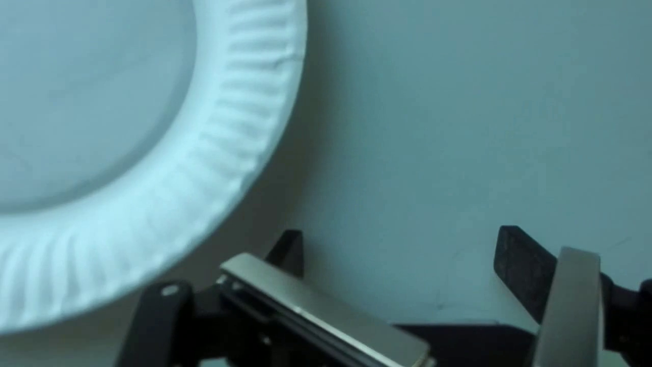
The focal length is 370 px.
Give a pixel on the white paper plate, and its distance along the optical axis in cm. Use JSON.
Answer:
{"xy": [244, 112], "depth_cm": 13.9}

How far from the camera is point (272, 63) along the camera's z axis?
0.140m

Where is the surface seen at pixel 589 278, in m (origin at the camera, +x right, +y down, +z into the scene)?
(0.077, 0.027, 0.110)

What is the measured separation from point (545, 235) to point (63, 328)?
0.209 m

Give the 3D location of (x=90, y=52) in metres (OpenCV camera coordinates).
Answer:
(-0.090, -0.051, 0.143)

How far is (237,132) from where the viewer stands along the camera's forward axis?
0.453 feet

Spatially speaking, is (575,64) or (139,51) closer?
(139,51)

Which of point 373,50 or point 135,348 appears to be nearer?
point 135,348

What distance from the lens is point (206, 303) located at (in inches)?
3.79

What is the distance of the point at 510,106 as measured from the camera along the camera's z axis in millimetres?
171

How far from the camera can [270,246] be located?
15.7 cm

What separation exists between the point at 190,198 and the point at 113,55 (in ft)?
0.211

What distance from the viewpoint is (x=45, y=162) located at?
140 millimetres

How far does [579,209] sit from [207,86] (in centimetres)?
17.5

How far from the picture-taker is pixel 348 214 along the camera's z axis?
161mm

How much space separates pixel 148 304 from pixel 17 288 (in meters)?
0.073

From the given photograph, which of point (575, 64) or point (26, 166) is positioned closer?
point (26, 166)

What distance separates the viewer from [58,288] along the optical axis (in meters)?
0.131
